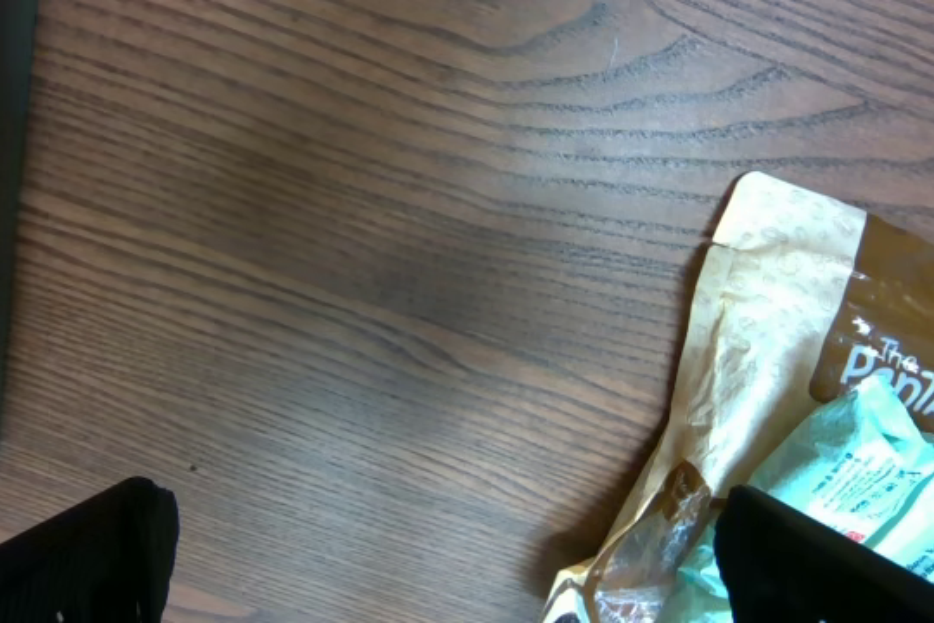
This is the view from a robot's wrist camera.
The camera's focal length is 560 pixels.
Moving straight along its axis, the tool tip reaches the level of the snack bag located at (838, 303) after 10.0 centimetres.
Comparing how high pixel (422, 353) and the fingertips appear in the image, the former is higher.
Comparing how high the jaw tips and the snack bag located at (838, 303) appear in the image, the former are lower.
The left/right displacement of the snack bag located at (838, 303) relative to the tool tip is 13.6 centimetres right.
